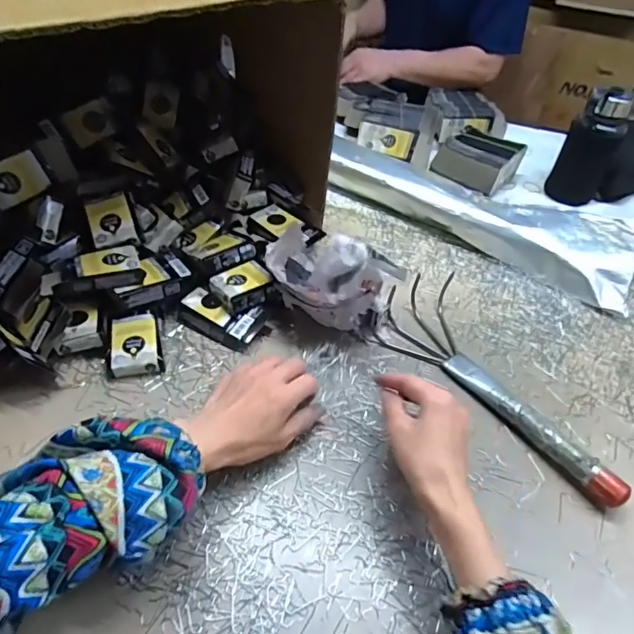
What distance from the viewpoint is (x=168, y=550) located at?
391 mm

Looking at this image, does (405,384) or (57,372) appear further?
(57,372)

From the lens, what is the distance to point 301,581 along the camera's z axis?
37.9 centimetres

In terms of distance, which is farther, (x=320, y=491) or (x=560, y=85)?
(x=560, y=85)

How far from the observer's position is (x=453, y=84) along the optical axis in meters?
1.11

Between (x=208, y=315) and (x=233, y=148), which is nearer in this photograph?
(x=208, y=315)

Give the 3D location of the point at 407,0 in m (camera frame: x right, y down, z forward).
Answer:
(0.221, -0.770, 1.186)

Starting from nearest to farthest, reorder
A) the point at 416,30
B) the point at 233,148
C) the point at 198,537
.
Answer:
1. the point at 198,537
2. the point at 233,148
3. the point at 416,30

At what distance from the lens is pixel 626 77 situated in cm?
192.8

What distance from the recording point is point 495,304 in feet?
2.06

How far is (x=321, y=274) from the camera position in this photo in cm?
50.5

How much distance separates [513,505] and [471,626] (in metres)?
0.18

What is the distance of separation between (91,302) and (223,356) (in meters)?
0.16

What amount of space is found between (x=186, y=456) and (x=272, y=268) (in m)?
0.25

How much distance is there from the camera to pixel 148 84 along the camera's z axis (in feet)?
2.23

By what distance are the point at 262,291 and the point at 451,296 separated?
9.84 inches

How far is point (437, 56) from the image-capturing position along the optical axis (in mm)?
1086

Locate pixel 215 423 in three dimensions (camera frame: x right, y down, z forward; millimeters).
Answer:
(-83, 88, 400)

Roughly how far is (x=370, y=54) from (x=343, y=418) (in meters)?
0.91

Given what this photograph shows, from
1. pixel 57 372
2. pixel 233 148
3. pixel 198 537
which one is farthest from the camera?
pixel 233 148

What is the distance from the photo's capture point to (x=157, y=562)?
38.5 cm

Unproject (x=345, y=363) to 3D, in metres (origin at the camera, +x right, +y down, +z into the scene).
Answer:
(0.033, 0.053, 0.536)

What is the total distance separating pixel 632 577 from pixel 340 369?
321 millimetres
